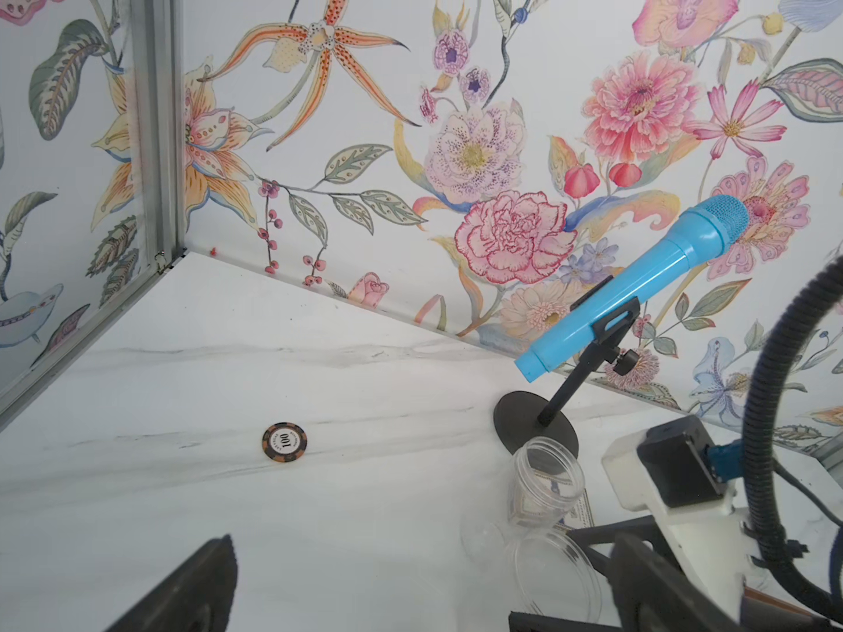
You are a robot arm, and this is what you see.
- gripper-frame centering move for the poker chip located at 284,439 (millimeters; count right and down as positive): [-131, 156]
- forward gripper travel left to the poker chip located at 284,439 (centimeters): 22.7
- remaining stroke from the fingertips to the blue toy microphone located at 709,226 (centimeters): 27.9
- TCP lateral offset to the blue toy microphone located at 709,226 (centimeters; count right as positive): 24.6
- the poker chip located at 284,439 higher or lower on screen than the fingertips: higher
